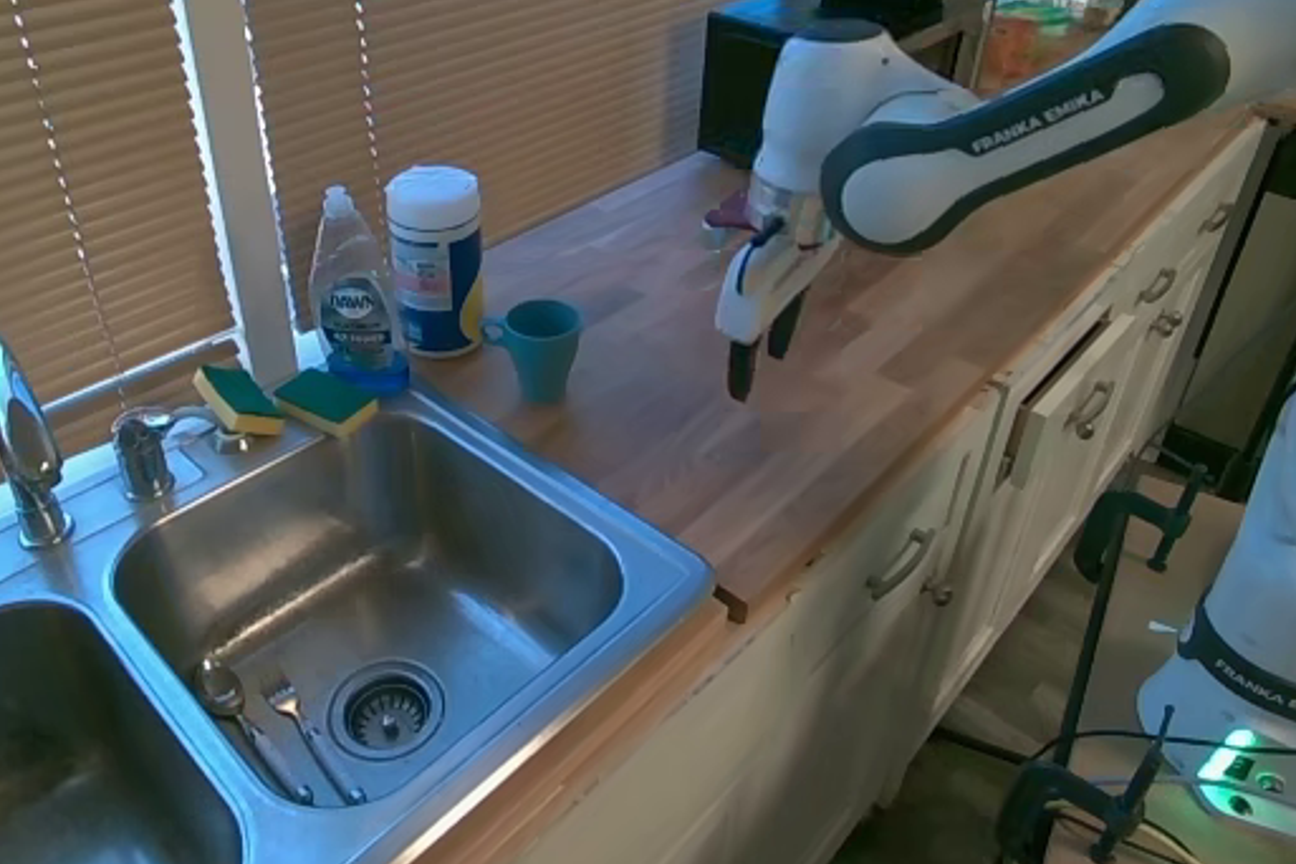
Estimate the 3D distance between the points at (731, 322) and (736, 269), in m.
0.048
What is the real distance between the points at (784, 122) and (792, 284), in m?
0.162
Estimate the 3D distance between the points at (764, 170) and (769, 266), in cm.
8.3
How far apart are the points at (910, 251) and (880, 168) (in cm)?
7.0
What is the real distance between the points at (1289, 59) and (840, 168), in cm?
27.0
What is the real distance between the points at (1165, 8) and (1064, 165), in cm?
10.9
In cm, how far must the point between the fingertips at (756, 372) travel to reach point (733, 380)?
5.4
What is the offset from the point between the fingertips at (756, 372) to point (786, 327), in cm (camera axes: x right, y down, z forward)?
3.1, -4.4, 0.4
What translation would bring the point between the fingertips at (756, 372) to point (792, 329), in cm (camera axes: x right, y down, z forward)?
3.6, -4.2, 0.3
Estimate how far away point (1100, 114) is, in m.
0.648
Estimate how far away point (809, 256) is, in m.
0.928
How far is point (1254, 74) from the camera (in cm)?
62.8
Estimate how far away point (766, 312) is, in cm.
88.3
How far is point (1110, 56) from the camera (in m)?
0.638
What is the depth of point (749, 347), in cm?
91.9
